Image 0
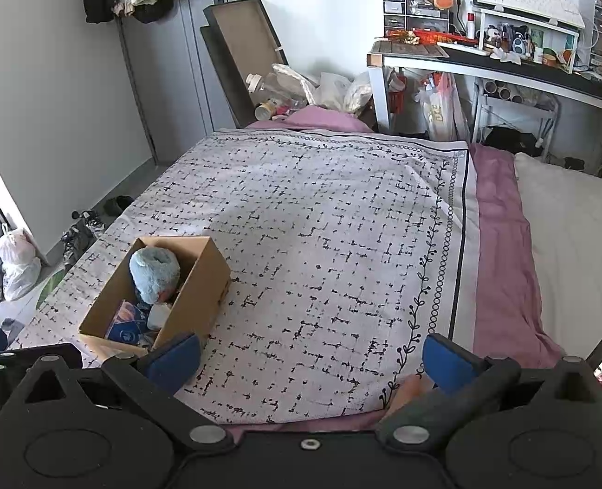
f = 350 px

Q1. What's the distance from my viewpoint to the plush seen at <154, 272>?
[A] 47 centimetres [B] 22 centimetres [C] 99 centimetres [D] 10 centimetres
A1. [A]

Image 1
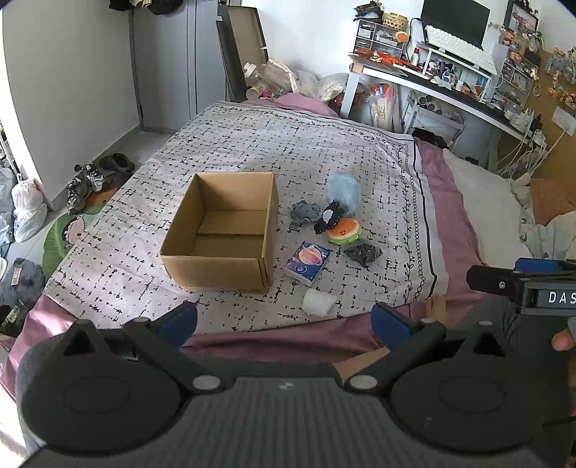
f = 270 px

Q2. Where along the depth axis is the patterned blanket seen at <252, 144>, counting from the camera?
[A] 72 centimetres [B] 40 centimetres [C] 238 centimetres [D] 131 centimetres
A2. [A]

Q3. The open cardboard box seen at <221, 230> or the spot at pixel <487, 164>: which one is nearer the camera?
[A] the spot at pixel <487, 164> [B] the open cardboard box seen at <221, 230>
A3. [B]

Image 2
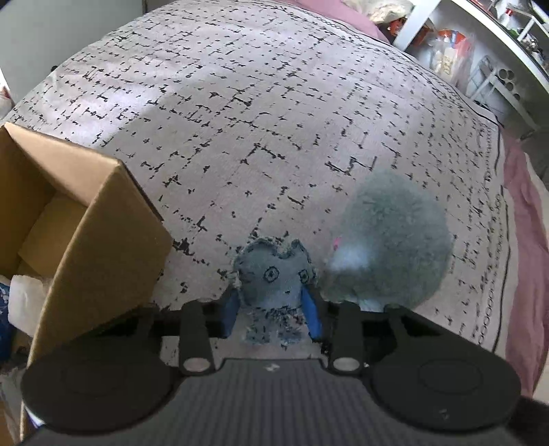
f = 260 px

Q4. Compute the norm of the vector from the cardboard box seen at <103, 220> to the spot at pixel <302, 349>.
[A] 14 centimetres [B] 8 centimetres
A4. [A]

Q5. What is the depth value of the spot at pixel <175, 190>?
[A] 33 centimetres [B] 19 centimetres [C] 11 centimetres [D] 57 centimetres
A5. [B]

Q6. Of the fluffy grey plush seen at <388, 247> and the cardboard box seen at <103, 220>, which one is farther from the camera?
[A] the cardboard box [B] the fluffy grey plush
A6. [B]

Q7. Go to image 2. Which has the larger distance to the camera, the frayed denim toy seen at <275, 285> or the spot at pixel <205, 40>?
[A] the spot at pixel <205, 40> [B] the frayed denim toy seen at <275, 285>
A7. [A]

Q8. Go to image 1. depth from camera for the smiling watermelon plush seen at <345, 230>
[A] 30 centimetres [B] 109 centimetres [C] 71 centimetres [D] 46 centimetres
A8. [D]

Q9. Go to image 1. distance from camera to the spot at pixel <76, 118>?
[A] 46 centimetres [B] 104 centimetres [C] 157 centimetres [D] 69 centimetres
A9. [B]

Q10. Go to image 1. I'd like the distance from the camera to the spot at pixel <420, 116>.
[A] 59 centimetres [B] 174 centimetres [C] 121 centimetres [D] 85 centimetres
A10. [C]

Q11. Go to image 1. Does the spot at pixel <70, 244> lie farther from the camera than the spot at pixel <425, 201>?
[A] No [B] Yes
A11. [B]

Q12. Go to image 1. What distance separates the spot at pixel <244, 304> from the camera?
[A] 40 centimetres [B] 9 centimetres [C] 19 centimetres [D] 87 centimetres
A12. [A]

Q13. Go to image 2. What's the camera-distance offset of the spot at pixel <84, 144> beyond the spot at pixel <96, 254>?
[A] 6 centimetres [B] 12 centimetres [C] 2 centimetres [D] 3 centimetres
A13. [B]

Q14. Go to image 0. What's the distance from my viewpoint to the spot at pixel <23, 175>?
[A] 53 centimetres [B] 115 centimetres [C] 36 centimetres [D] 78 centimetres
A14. [B]

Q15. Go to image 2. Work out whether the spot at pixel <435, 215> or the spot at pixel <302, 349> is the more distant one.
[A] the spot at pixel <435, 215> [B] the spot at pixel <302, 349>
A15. [B]

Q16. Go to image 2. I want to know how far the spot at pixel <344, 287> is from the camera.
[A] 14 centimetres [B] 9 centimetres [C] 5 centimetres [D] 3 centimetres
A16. [A]

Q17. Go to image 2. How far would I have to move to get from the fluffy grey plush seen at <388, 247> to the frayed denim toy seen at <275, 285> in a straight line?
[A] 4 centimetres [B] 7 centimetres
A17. [B]

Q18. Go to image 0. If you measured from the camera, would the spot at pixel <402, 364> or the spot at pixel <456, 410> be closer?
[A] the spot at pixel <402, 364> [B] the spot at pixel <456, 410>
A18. [B]

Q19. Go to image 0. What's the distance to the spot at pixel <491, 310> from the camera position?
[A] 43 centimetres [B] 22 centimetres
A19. [A]

